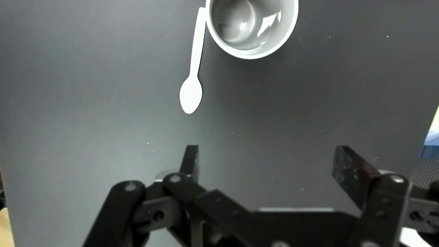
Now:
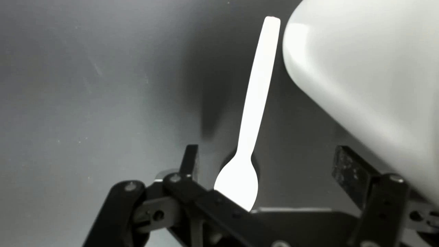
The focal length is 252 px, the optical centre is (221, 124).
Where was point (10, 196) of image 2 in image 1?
[73, 102]
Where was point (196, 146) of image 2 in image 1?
on the gripper
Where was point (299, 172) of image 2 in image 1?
[223, 86]
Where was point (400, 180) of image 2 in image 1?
on the gripper
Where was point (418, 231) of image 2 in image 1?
on the gripper
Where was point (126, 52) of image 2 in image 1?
[134, 24]
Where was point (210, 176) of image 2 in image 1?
[178, 89]
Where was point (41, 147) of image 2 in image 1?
[91, 74]
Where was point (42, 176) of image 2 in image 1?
[90, 90]
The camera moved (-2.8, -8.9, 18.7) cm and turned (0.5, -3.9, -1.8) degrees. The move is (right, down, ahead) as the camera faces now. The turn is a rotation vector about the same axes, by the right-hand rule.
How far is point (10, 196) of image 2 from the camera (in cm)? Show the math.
Same point in image 1: (73, 102)
Lens distortion: small
Corrected for the turn = (73, 102) rotated by (-0.5, 3.9, 1.8) degrees = (96, 101)
Parallax in y = 101 - 196 = -95 px
Pixels from centre = 101 - 124 = -23 px
Depth = (focal length · move down - pixels from centre · move ahead) / parallax = (252 · (-8.9) - (-23) · 18.7) / (-95) = (-2242.8 - (-430.1)) / (-95) = -1812.7 / (-95) = 19.1 cm
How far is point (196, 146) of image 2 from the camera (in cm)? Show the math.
Same point in image 1: it moves with the camera, so can't triangulate
Estimated depth ≈ 15.2 cm
